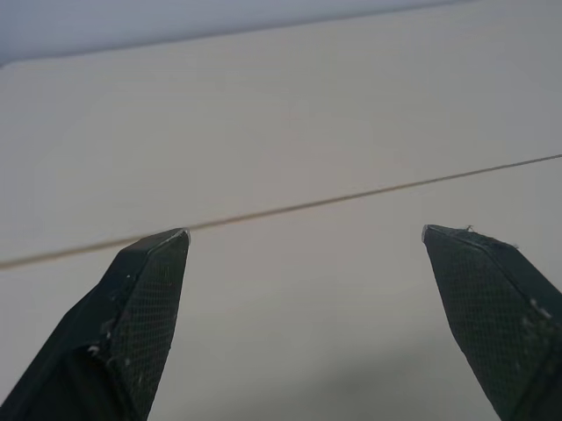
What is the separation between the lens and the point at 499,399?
6.8cm

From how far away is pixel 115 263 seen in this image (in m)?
0.07

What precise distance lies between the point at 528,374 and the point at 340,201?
186 mm

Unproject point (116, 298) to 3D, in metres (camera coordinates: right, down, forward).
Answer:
(-0.030, 0.016, 0.062)

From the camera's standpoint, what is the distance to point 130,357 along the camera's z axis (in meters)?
0.06

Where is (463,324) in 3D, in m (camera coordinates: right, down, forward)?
(0.042, 0.026, 0.080)

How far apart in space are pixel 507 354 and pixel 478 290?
0.01 m

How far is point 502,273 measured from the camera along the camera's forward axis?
66 millimetres

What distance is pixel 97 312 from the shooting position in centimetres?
6.0

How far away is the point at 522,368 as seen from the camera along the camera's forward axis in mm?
62

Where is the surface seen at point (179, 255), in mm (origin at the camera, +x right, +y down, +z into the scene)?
(-27, 12, 90)

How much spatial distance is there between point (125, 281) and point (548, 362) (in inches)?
2.99

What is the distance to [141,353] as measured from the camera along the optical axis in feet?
0.22

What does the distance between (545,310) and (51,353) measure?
0.269ft

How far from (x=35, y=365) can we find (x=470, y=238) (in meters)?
0.09

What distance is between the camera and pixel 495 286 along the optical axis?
6.8cm

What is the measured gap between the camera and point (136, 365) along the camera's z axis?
0.06 metres
